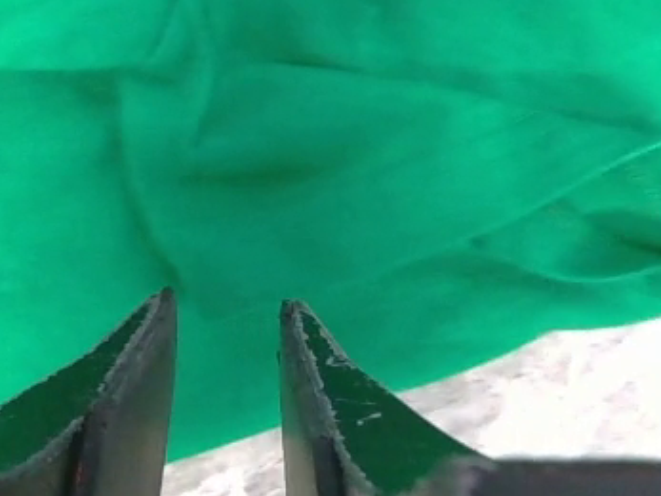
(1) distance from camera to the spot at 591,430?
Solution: Its depth is about 26.9 cm.
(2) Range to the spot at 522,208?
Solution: The spot at 522,208 sits about 20.0 cm away.
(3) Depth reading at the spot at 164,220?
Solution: About 17.2 cm from the camera.
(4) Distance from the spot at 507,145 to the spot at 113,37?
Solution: roughly 10.2 cm
